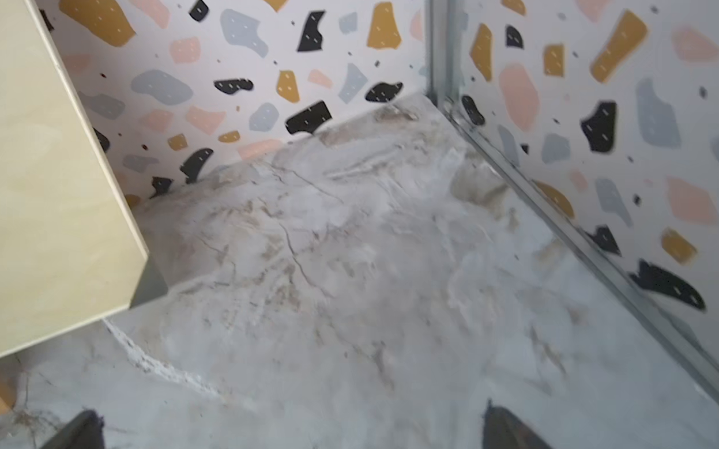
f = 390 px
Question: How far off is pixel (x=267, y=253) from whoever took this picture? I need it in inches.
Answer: About 14.2 inches.

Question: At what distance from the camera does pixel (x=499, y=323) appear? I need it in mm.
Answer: Estimated at 299 millimetres.

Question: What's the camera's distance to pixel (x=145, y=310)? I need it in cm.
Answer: Maybe 33.8 centimetres.

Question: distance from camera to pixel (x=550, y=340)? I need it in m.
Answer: About 0.288 metres.

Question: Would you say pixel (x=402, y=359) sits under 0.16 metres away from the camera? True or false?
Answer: False

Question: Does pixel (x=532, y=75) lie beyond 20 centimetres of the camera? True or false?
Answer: True

